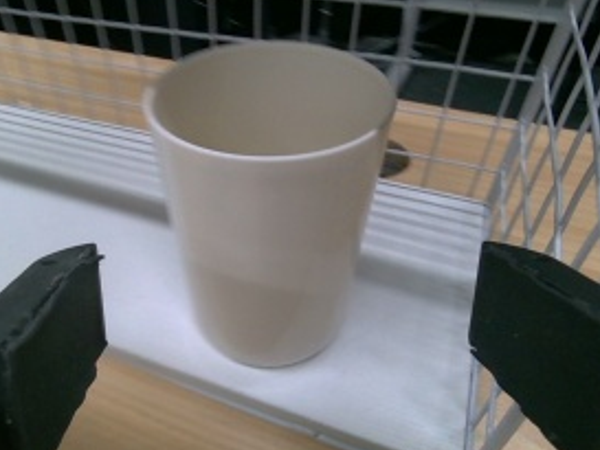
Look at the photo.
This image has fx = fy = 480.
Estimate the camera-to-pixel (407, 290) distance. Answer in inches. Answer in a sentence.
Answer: The depth is 8.7 inches.
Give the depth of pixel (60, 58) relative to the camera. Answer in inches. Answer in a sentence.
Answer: The depth is 16.6 inches.
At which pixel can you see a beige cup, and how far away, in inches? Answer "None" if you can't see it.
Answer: (271, 200), 5.0 inches
